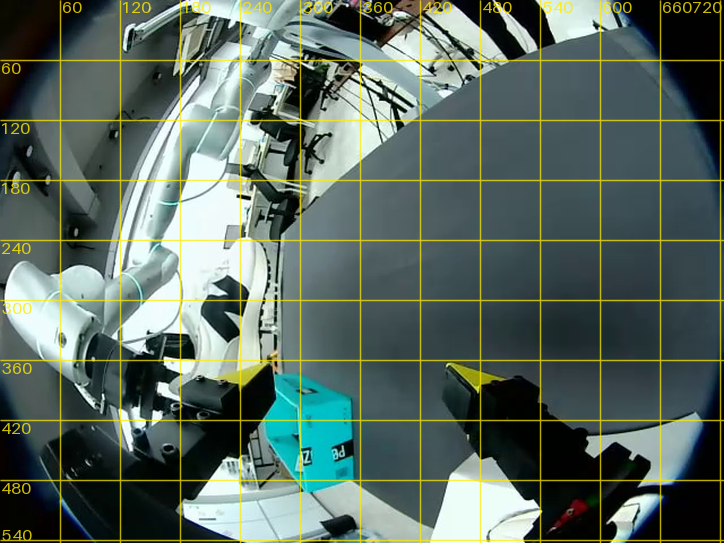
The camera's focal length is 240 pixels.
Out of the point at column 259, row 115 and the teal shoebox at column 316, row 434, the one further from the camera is the point at column 259, row 115.
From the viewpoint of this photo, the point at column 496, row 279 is 33 centimetres away.
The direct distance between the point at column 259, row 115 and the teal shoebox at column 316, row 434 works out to 354 centimetres.
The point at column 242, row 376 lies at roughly 8 centimetres from the camera.
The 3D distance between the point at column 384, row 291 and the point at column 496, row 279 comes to 26 centimetres.
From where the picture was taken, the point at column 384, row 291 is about 54 centimetres away.
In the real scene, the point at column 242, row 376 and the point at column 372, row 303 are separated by 49 centimetres, point to point.
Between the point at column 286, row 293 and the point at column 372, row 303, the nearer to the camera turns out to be the point at column 372, row 303.
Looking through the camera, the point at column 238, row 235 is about 290 centimetres away.
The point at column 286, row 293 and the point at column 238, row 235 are 233 centimetres apart.
